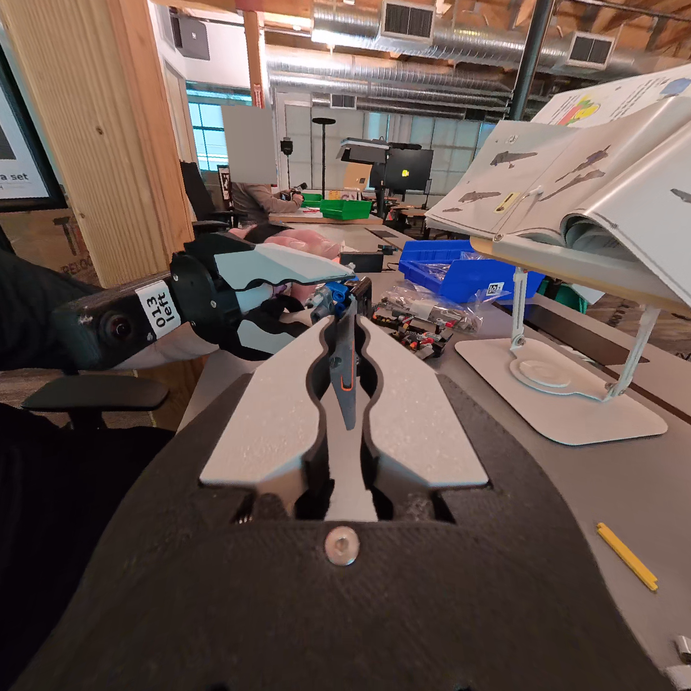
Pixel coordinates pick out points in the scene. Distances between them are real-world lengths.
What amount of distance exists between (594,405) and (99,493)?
0.617m

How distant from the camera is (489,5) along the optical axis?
13.246 feet

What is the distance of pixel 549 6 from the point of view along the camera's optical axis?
82.1cm

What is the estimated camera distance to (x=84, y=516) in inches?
12.73

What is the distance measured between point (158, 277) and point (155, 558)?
232mm

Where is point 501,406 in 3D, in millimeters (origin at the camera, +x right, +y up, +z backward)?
(192, -75, -358)

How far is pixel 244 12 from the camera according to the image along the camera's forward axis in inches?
149.78

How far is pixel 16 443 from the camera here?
0.306 metres

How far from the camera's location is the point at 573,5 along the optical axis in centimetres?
409.8

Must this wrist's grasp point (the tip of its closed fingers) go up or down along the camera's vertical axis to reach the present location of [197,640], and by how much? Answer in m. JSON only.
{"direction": "down", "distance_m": 0.055}

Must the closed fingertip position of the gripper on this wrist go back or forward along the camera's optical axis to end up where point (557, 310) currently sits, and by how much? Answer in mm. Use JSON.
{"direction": "forward", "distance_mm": 503}

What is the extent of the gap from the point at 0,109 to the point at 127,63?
27.9 centimetres

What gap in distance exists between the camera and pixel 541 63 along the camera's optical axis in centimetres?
414.3

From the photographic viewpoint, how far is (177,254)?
219 mm

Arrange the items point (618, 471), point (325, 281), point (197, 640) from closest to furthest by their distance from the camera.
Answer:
1. point (197, 640)
2. point (325, 281)
3. point (618, 471)

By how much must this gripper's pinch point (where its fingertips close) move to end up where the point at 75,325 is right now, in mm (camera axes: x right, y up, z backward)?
(-159, -3, -17)

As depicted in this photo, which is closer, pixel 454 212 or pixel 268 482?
pixel 268 482

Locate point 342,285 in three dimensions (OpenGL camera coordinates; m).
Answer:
(-0.002, 0.035, -0.169)

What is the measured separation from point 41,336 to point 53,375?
1.809 metres

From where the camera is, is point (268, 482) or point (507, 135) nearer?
point (268, 482)

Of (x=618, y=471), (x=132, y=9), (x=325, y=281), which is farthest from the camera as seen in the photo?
(x=132, y=9)

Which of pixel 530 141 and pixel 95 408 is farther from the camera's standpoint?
pixel 95 408

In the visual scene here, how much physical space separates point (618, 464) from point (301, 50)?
6.771 metres

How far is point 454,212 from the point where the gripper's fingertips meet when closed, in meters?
0.419

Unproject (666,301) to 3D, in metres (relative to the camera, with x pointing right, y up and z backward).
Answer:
(0.276, 0.038, -0.249)

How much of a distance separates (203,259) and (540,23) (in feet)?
4.132

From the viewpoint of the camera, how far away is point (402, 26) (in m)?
3.561
